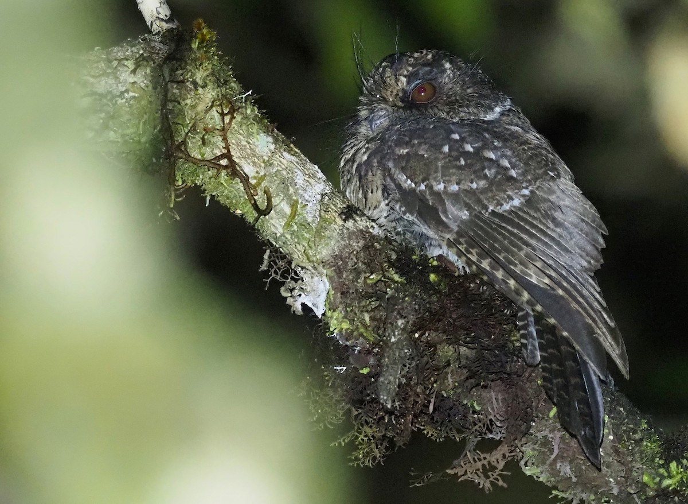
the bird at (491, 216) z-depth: 31.1 cm
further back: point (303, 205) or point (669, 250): point (669, 250)
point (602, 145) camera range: 38.5 cm
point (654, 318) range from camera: 39.1 cm
